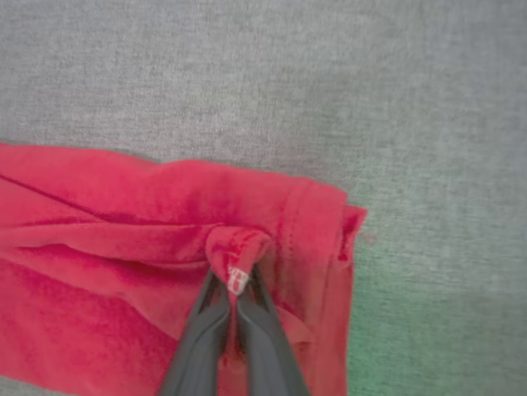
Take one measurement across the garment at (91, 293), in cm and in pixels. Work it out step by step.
True size ≈ 9.7 cm
Endpoints: (79, 394), (108, 151)
Size in pixels = √((108 − 79)² + (394 − 151)²) = 245 px
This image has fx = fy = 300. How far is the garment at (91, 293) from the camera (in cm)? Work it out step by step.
Distance from the camera = focal length × true size ÷ size in pixels = 300 × 9.7 ÷ 245 = 11.9 cm
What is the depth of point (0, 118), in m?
0.14
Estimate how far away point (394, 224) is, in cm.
11.0
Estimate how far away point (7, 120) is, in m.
0.14
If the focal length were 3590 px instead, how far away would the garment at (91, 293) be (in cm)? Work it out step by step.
Distance from the camera = focal length × true size ÷ size in pixels = 3590 × 9.7 ÷ 245 = 142.1 cm
